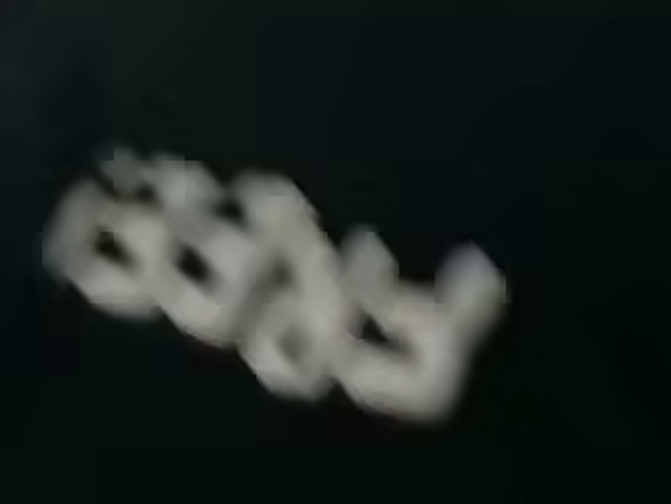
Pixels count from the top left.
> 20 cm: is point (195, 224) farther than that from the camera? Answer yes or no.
Yes
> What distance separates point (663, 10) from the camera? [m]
Looks like 0.394 m.
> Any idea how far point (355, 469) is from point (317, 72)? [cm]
It's about 15.8 cm.
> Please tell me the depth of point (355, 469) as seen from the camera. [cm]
Depth: 35.0 cm.
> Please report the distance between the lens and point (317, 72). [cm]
It's 45.5 cm away.
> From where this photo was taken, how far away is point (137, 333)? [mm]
I'd estimate 421 mm.
